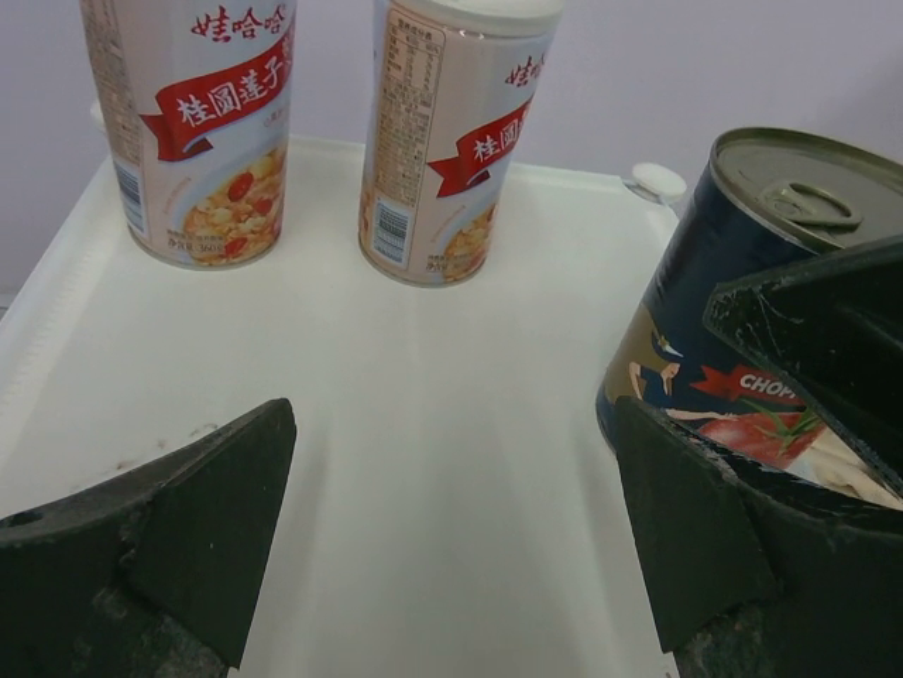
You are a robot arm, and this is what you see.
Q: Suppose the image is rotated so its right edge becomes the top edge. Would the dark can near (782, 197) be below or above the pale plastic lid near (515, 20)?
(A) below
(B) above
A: B
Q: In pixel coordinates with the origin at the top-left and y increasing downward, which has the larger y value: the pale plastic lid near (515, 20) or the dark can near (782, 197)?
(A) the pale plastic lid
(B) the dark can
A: B
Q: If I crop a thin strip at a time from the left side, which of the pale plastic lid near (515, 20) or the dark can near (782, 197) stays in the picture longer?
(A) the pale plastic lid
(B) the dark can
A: B
